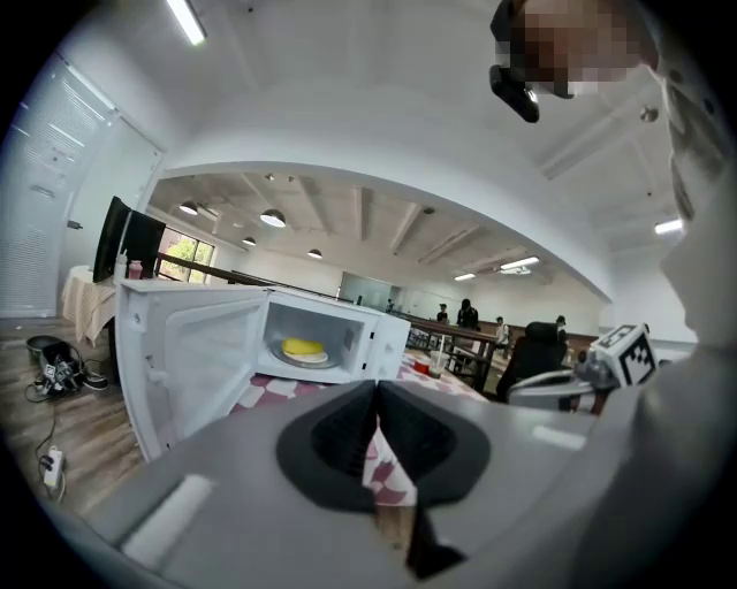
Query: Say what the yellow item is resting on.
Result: A round, light-coloured plate
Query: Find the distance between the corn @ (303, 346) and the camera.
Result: 54 cm
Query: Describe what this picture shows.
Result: A fisheye view past a gripper's dark fingers shows an open white microwave with a yellow item on a plate inside, in a large room with people in the background.
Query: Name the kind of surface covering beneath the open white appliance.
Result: A red, pink and white patterned cloth
